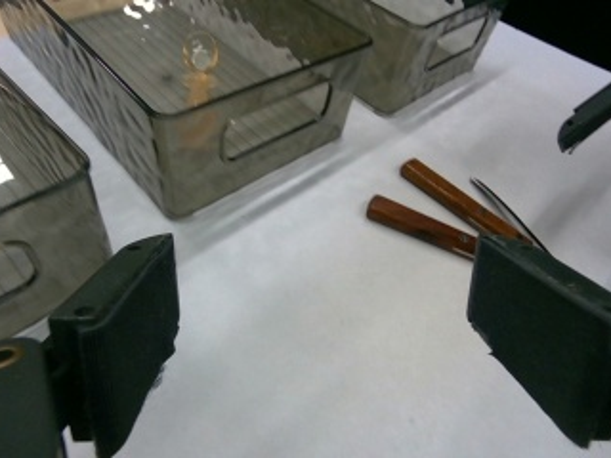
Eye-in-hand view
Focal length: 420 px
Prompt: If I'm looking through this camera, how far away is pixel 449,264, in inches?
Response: Somewhere near 10 inches.

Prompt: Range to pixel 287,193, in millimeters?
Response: Approximately 271 millimeters.

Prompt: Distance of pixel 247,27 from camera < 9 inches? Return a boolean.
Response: False

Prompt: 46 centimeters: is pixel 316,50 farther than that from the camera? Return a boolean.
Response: False

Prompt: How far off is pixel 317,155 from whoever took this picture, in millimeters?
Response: 299 millimeters, roughly.

